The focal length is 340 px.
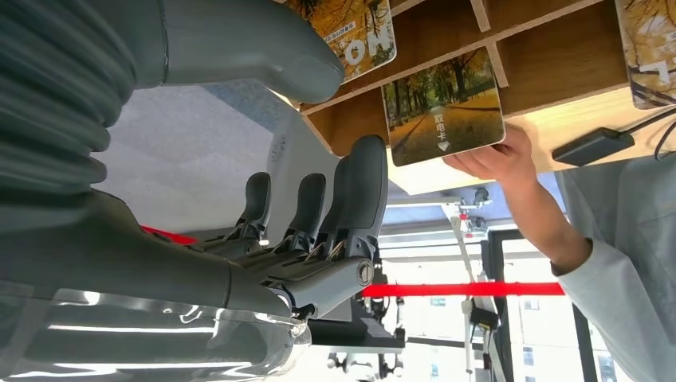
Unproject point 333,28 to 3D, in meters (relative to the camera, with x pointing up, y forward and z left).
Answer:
(0.072, 0.146, 0.001)

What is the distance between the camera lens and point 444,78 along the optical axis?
162 millimetres

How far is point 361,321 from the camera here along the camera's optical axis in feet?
3.04

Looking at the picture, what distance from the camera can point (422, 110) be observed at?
16.3cm

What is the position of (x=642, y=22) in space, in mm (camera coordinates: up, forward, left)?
(62, 122, -110)

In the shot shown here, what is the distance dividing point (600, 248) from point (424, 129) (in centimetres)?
56.3

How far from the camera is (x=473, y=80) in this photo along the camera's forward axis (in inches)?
6.12

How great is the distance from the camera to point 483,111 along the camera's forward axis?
153 mm

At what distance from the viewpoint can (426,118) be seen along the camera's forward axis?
0.16 meters

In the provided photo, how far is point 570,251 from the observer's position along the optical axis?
0.55 metres

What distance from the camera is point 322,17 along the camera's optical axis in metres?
0.15

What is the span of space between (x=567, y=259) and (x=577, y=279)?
0.04 metres

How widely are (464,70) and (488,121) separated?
1.06 inches

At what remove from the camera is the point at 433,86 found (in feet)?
0.54

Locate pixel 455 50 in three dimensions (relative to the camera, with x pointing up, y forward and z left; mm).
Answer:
(60, 141, -49)
